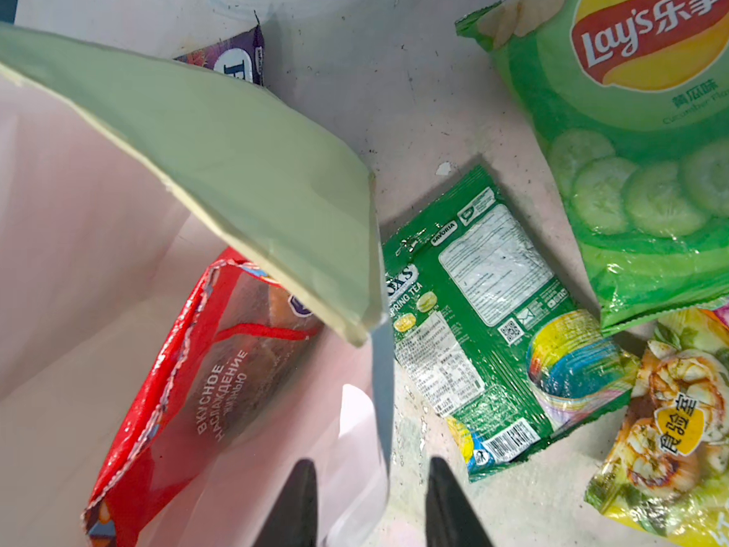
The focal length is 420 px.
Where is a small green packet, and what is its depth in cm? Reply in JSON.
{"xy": [504, 354], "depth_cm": 27.6}
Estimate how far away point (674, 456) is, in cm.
24.4
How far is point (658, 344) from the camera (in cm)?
26.4
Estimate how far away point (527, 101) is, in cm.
25.5
